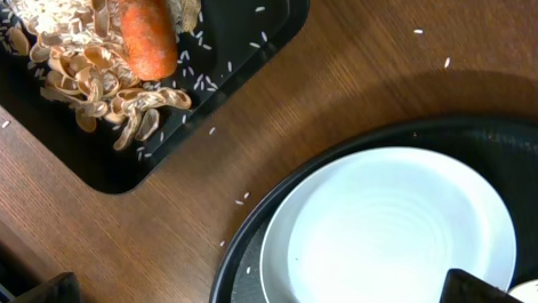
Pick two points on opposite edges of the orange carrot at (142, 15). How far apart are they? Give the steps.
Real size ≈ 2.9 cm
Edges: (120, 19), (170, 12)
Size in the image = sqrt((170 - 120)^2 + (19 - 12)^2) = 50 px
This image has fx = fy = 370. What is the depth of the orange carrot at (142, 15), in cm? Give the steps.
Depth = focal length * real size / size in the image = 370 * 2.9 / 50 = 21.5 cm
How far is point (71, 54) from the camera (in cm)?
24.8
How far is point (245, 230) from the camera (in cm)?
27.7
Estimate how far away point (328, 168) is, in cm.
26.8
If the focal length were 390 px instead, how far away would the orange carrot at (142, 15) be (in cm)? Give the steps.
Depth = focal length * real size / size in the image = 390 * 2.9 / 50 = 22.6 cm
